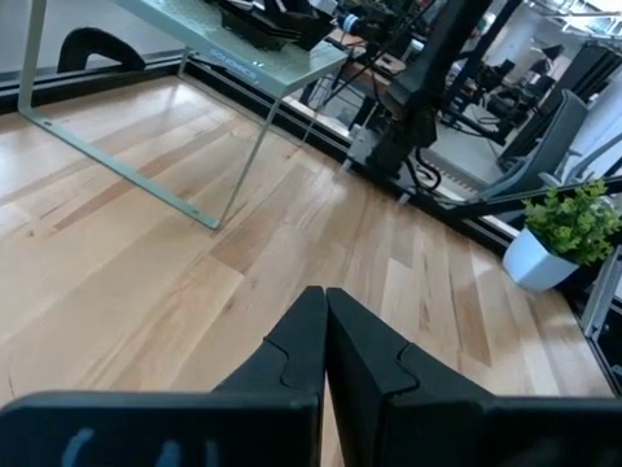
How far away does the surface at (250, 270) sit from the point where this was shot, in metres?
Approximately 0.379 m
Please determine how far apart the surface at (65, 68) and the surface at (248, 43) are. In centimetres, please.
Approximately 30.7 cm
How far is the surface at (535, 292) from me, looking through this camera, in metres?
Approximately 0.662 m
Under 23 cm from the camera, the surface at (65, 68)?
No
